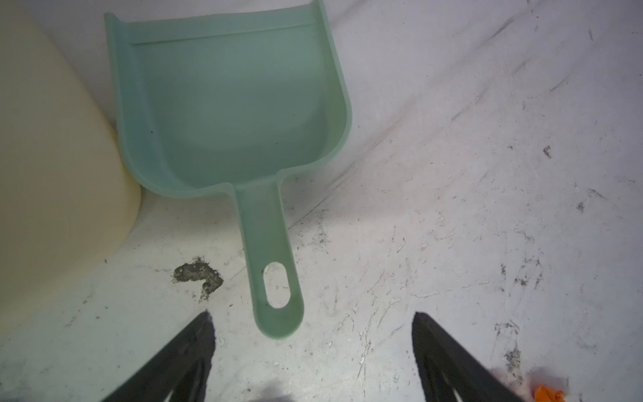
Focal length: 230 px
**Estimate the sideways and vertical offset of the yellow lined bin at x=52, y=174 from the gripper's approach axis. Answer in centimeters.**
Left by 11.2 centimeters / up by 5.3 centimeters

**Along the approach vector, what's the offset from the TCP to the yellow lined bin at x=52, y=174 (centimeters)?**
3.1 centimeters

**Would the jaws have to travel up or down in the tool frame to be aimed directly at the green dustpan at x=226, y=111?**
Up

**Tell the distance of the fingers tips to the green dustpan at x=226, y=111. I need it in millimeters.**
145 millimeters

